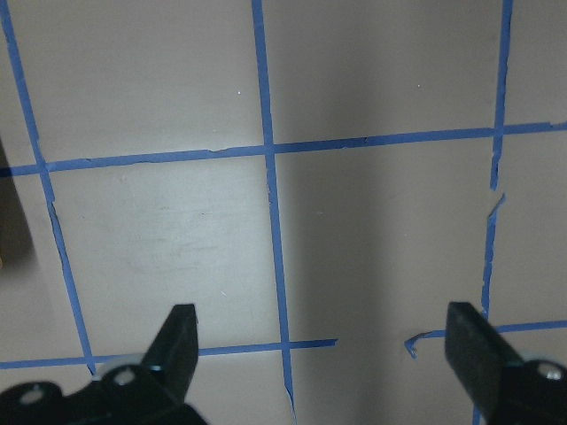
Of the two, the spot at <94, 96> and the spot at <525, 317>, which one is farther back?

spot at <525, 317>

Of the two, the spot at <104, 270> and the spot at <84, 19>, which one is farther back?

spot at <104, 270>

How far does the camera sit from the spot at <108, 115>? In cm, please. Roughly is fine. Leave out the unit.

41

